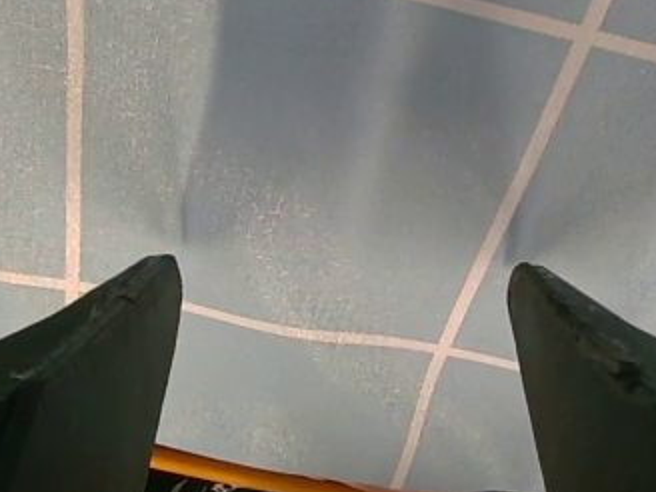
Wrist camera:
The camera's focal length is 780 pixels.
Prompt: Is the distance from the camera to the point at (175,307) smaller than the distance from the camera to the point at (77,289)?
Response: yes

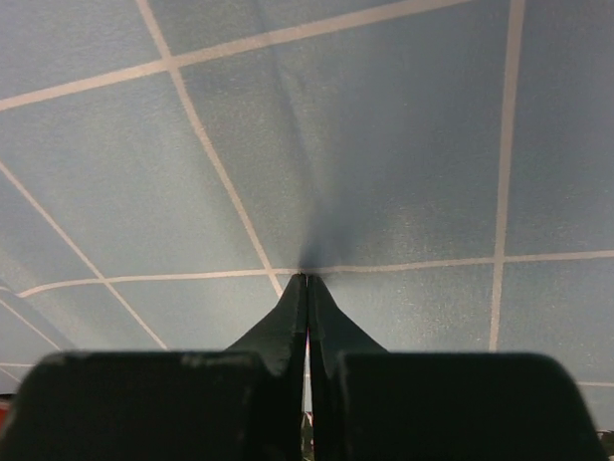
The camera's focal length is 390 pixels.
Prompt: Is the distance from the camera to the point at (597,213) smaller than the distance from the camera to the point at (493,39)?
Response: no

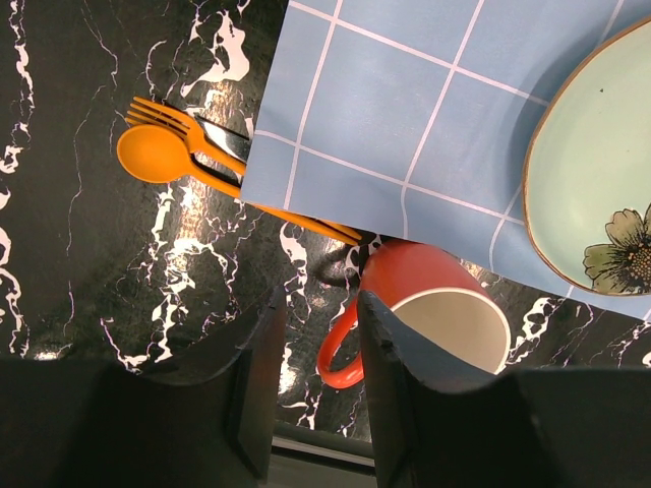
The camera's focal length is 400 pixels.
Prompt: Is the distance from the camera to the point at (613,325) smaller than the distance from the camera to the point at (319,472)?
Response: yes

